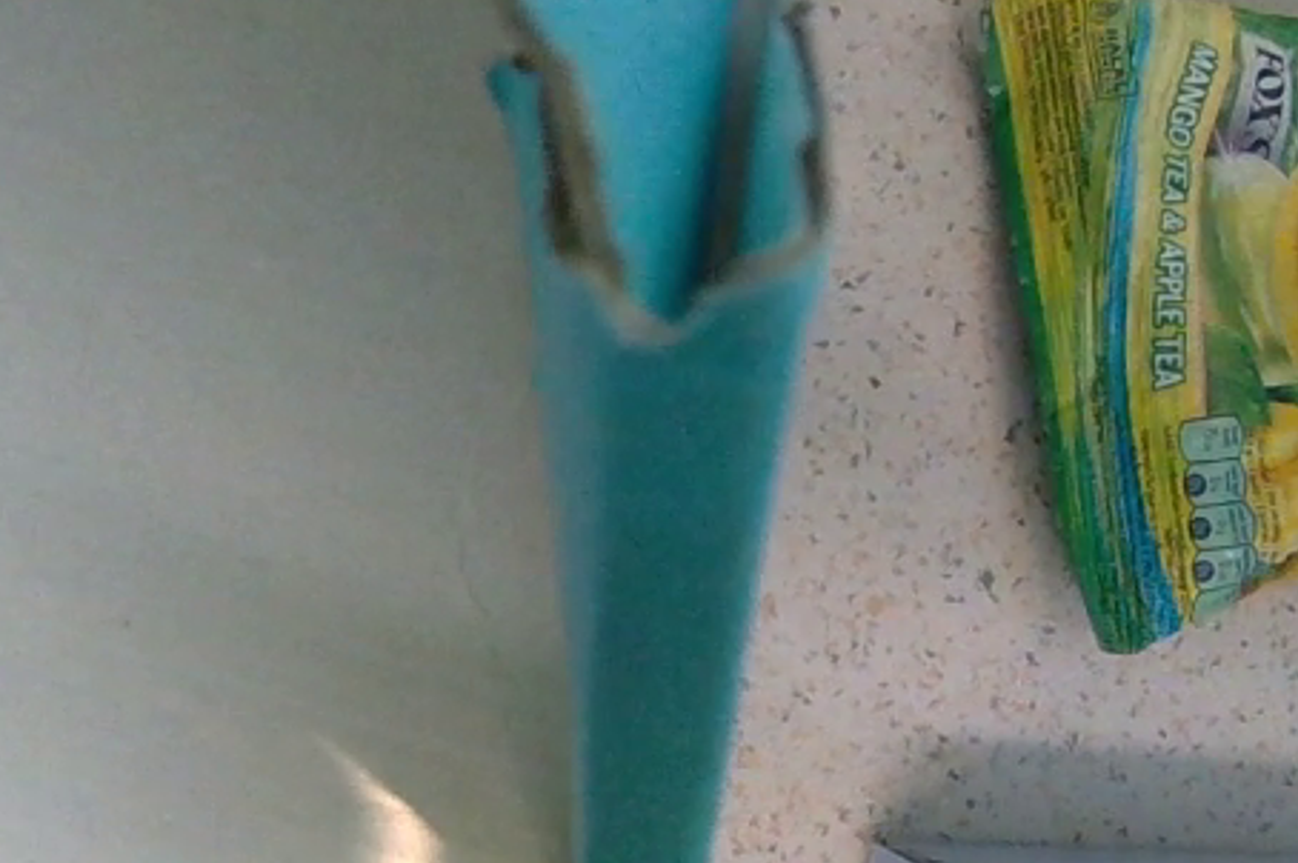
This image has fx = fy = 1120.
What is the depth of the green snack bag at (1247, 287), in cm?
22.7
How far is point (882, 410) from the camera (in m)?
0.227
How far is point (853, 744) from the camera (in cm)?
22.6
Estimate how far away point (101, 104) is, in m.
0.180
